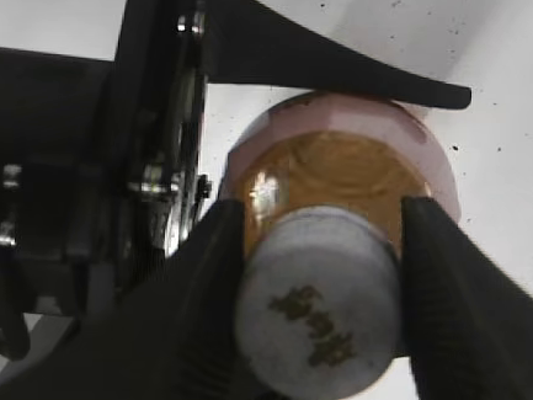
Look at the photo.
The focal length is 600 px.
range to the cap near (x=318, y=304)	9.4 cm.
